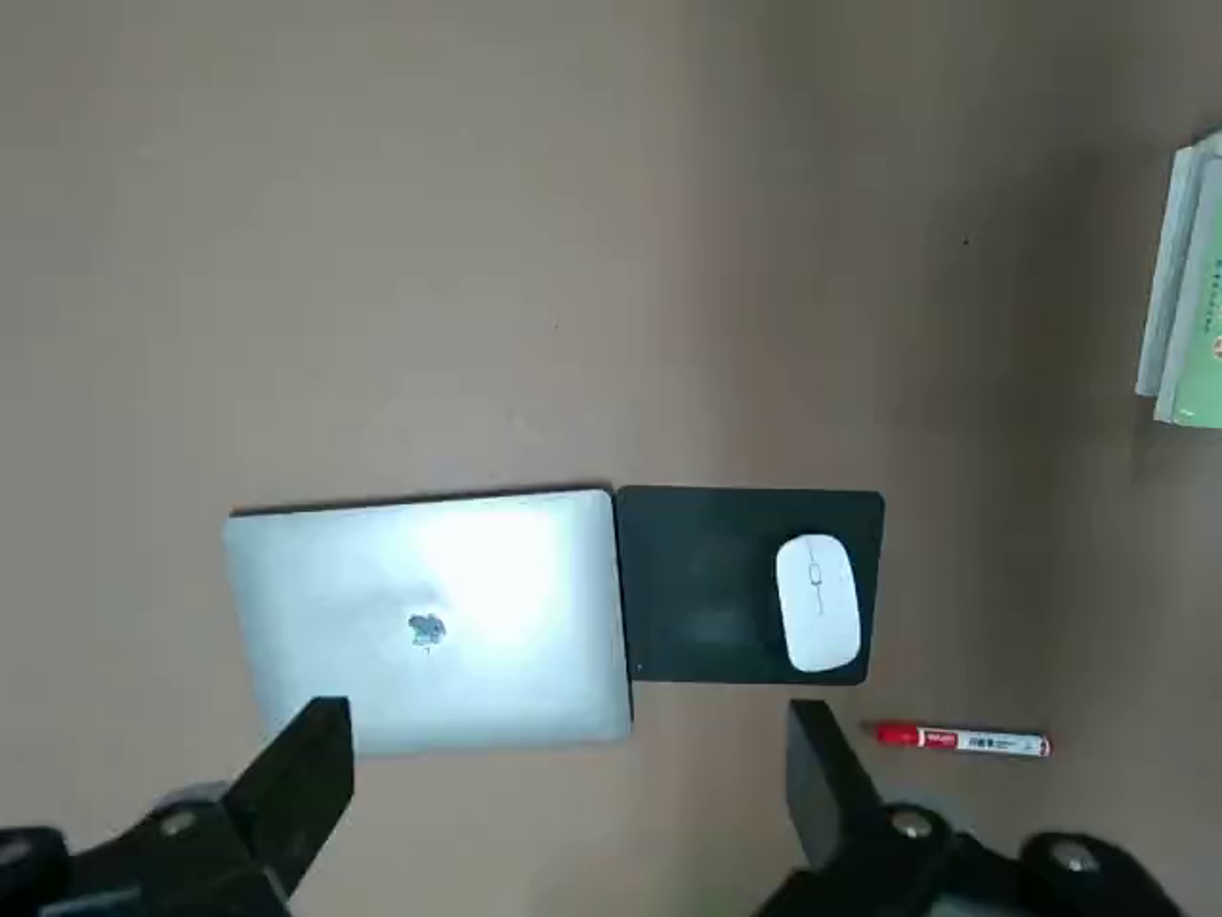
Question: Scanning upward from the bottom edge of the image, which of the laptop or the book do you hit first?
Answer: The laptop.

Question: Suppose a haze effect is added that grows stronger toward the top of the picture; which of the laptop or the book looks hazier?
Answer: The book.

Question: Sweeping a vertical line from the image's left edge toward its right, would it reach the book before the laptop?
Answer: No.

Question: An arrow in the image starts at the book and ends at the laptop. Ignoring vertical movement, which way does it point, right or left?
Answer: Left.

